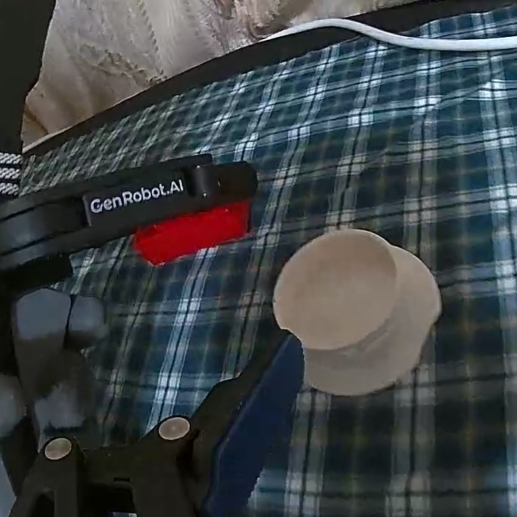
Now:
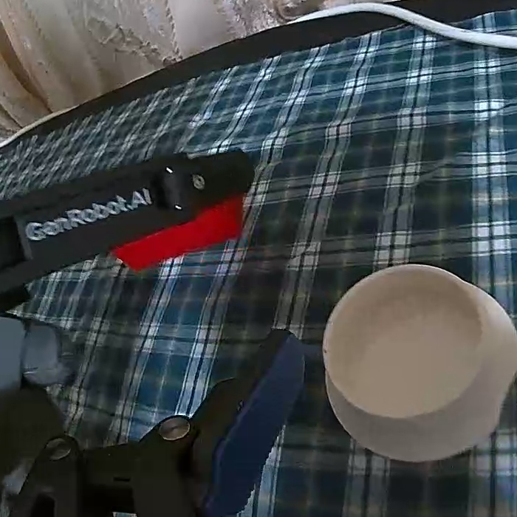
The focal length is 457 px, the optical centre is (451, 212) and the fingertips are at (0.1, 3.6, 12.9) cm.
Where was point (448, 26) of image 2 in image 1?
[396, 34]
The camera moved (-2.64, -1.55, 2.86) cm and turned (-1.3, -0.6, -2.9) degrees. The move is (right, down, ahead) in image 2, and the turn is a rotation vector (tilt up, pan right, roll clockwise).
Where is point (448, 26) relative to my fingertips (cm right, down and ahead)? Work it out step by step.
Same point in image 1: (396, 34)
Lens distortion: too large to triangulate
Depth ≈ 25.5 cm
Right of the camera ≈ -0.2 cm
Down from the camera ≈ -11.1 cm
Offset = (right, down, depth) - fingertips = (-0.2, -11.1, 25.5) - (0.1, 3.6, 12.9) = (-0.3, -14.7, 12.6) cm
Between the fingers? no
